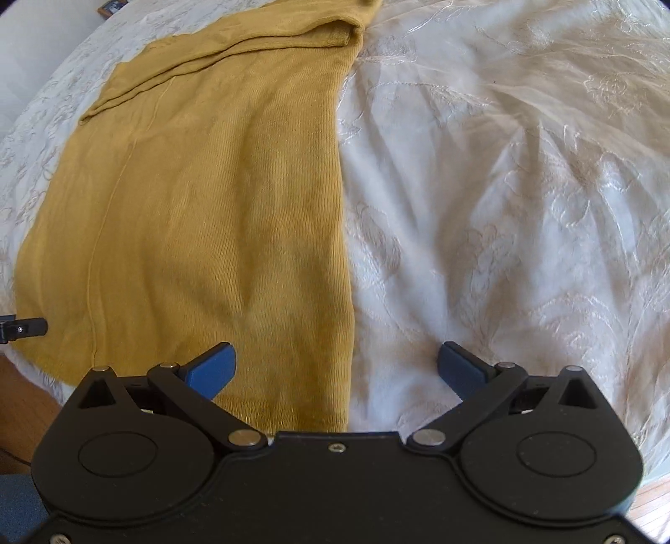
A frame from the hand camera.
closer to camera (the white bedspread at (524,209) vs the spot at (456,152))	The white bedspread at (524,209).
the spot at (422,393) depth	129 millimetres.
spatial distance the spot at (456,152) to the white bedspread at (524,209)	49 millimetres.
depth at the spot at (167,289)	158 millimetres.
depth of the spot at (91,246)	178 millimetres.
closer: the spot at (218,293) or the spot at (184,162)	The spot at (218,293).
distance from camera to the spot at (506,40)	178 millimetres.
